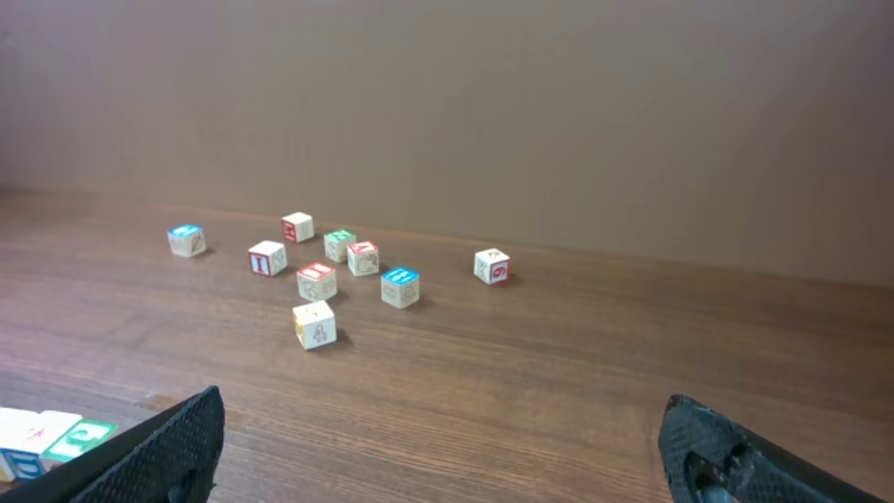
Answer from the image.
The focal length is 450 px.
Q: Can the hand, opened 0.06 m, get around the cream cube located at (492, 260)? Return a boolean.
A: True
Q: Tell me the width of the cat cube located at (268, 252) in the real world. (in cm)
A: 3.9
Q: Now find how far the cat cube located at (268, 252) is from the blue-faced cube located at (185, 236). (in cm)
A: 12.6
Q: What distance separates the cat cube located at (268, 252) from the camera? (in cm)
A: 52.6
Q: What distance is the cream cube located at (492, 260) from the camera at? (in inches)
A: 20.4
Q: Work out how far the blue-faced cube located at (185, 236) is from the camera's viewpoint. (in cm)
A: 56.2
